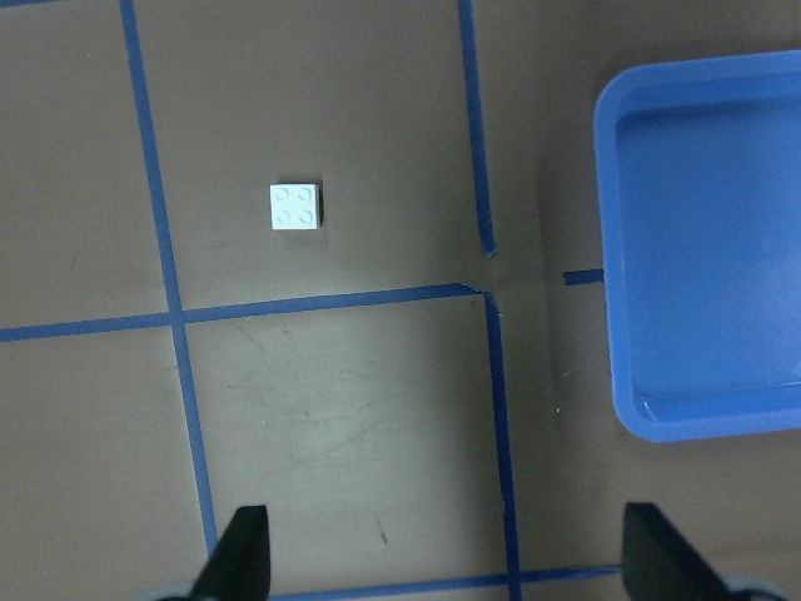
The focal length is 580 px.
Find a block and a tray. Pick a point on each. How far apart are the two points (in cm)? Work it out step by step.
Block: pixel (297, 207), depth ≈ 46.3 cm
Tray: pixel (701, 239), depth ≈ 45.6 cm
Difference across the image ≈ 32.1 cm
Depth difference = 46.3 - 45.6 = 0.7 cm
Distance = √(difference across the image² + depth difference²) = √(32.1² + 0.7²) = 32.1 cm
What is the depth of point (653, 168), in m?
0.45
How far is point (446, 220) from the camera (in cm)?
46.4
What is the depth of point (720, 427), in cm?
43.9
